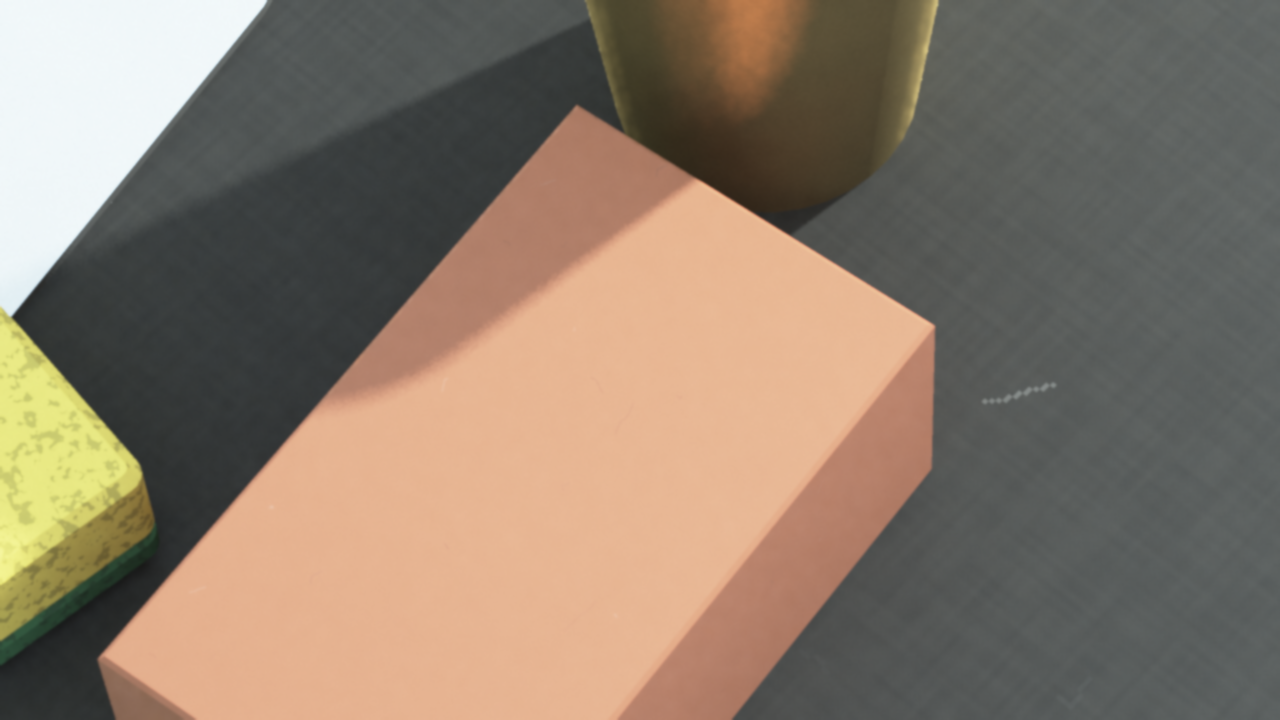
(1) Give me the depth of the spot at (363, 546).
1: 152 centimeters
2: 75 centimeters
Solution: 2
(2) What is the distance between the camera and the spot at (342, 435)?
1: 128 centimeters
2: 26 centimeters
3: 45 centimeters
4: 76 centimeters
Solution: 4
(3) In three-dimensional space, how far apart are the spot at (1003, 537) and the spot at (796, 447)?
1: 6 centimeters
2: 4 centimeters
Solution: 1
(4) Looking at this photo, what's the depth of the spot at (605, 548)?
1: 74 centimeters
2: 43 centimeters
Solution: 1
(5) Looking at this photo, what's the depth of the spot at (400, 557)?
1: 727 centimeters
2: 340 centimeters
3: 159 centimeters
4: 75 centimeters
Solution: 4
